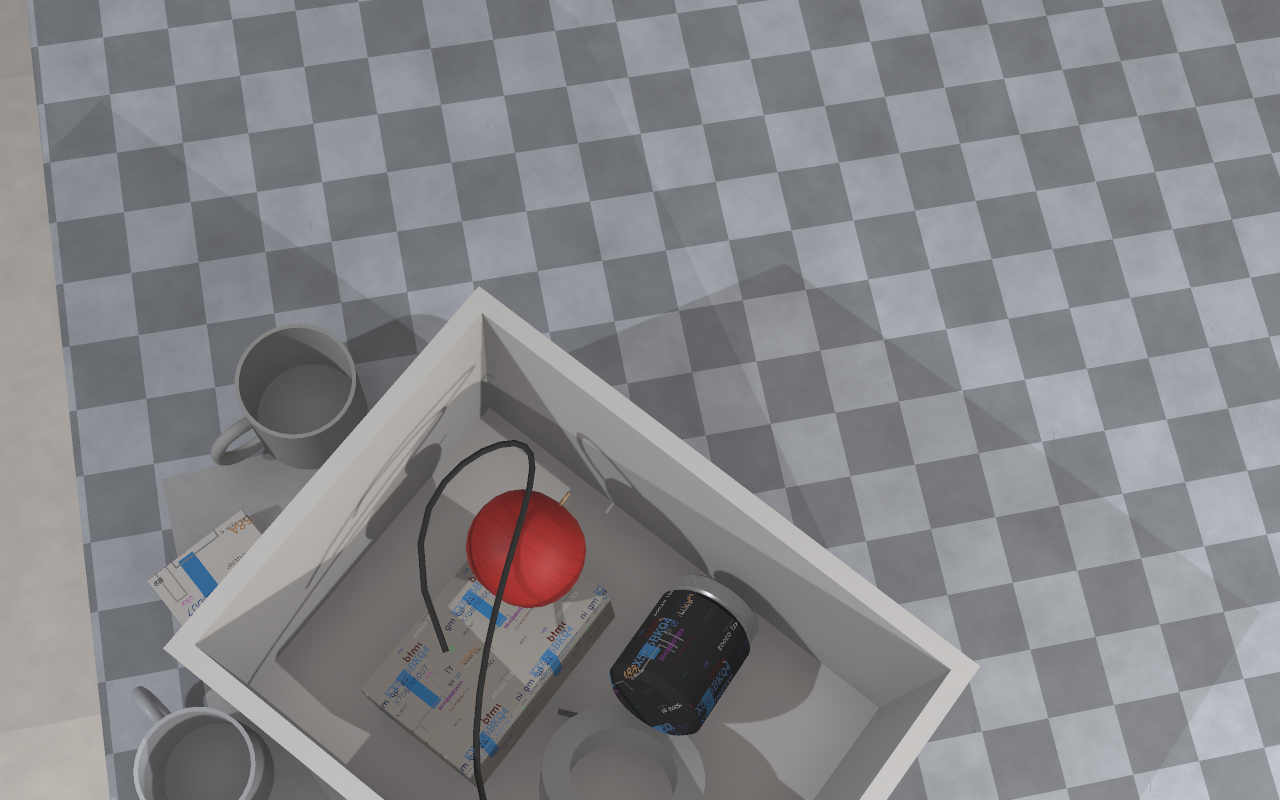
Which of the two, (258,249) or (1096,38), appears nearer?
(258,249)

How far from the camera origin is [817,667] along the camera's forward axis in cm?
122.5

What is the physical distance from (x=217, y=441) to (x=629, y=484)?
29.8cm

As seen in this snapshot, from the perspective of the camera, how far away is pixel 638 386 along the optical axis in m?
1.283

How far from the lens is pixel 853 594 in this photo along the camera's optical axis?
1022mm

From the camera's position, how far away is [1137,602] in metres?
1.259

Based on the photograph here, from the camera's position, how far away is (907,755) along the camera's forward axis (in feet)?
3.265

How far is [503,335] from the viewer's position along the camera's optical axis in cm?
106.9

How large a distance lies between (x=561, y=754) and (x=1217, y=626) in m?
0.518

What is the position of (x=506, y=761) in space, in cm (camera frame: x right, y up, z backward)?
(-9.7, -26.4, -119.0)

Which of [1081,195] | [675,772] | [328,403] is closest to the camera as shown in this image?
[675,772]

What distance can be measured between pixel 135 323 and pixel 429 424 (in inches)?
11.48

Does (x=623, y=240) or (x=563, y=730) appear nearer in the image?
(x=563, y=730)

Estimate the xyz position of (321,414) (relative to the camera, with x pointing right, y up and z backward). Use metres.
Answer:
(-0.245, -0.011, -1.255)

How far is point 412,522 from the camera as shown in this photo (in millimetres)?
1237

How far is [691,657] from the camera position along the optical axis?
1.126 metres

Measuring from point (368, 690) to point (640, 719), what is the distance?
7.64 inches

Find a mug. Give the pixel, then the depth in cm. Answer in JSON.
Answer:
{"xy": [199, 755], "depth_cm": 117.6}
